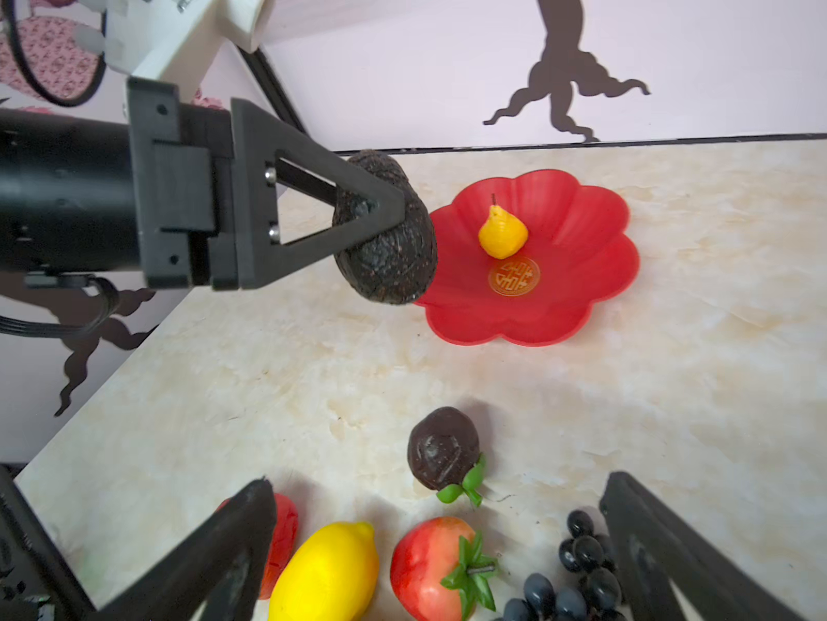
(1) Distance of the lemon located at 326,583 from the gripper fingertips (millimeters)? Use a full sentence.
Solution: Measured at the fingertips, my distance to the lemon located at 326,583 is 204 millimeters.
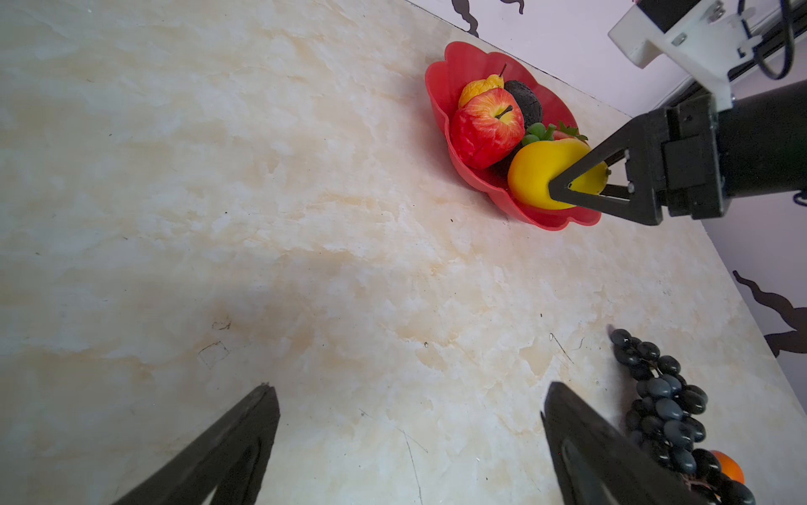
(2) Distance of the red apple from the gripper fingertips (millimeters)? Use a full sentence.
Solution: Measured at the fingertips, my distance to the red apple is 251 millimeters.
